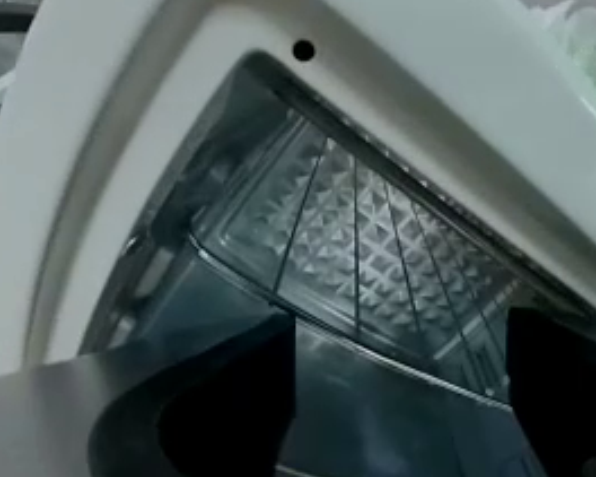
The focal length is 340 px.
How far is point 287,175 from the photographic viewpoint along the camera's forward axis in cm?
31.4

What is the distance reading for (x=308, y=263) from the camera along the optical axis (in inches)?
14.01

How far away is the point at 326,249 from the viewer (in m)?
0.35

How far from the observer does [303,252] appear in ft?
1.15

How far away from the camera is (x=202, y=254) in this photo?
35.1cm

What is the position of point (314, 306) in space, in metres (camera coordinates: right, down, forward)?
(0.017, 0.072, 0.377)

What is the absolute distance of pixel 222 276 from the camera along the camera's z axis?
35.1 cm

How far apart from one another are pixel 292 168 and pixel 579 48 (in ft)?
0.82

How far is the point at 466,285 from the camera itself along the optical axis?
1.151ft

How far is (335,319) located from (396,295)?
0.07 meters

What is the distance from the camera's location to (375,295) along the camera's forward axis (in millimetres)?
366

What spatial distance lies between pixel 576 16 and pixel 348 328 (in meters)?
0.35

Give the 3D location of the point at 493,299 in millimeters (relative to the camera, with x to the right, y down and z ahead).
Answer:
(215, 80, 357)

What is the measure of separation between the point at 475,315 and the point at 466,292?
39mm

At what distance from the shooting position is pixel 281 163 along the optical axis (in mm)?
309

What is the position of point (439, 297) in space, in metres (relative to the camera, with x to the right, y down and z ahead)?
(0.149, 0.070, 0.361)
